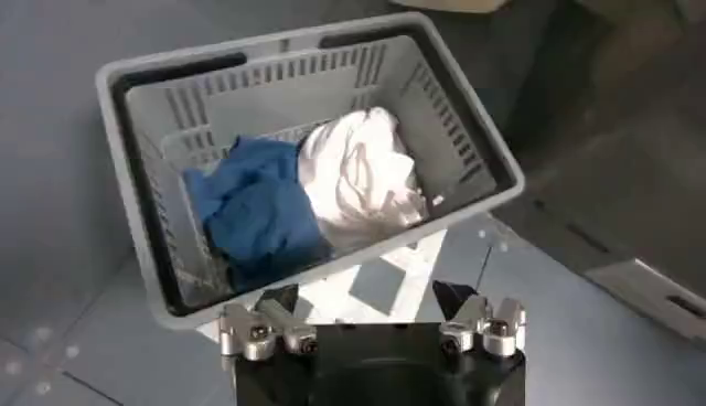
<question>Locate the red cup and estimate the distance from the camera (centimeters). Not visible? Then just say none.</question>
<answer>none</answer>
